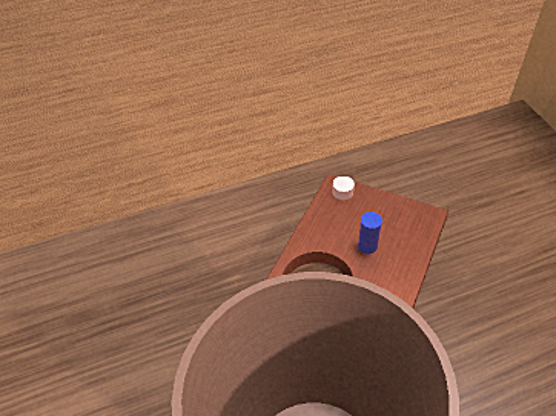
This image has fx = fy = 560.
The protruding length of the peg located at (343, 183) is 0.3 inches.
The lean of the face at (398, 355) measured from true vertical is 9°.
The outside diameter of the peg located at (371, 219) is 0.4 inches.
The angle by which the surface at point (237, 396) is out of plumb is 9°.
